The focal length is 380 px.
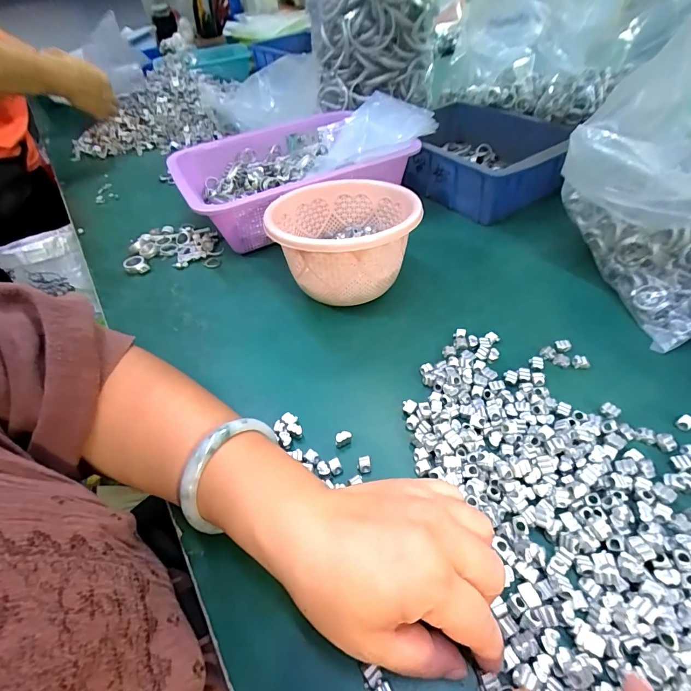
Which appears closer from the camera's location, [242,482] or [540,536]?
[242,482]

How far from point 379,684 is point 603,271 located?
400 mm

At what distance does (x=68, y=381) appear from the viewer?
21.2cm

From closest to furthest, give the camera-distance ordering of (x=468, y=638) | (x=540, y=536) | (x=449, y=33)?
(x=468, y=638) → (x=540, y=536) → (x=449, y=33)

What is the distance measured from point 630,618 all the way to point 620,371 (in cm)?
18.7

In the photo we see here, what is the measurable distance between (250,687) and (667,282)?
0.437 meters

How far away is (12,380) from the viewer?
20.3cm

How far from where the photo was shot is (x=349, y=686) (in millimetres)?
197

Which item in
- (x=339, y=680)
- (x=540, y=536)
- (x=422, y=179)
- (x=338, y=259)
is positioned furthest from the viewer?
(x=422, y=179)

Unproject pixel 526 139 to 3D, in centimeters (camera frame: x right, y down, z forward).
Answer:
(27.6, -31.4, 58.1)

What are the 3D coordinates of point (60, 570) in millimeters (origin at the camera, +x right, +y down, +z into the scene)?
(-108, 86, 145)

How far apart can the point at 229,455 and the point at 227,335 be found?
0.649 feet

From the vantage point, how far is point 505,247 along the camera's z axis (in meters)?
0.456

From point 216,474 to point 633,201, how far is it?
389mm

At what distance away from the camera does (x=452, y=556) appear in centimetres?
17.4

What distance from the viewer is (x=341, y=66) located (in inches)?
24.70

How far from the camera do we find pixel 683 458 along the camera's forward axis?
0.256 metres

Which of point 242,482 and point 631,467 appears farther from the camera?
point 631,467

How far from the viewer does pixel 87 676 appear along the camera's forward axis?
5.21 inches

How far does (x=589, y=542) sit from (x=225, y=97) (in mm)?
921

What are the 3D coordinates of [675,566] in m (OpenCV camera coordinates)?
(0.184, 0.123, 0.211)

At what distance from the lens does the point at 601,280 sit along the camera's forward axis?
39.9cm

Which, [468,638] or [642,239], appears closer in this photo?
[468,638]
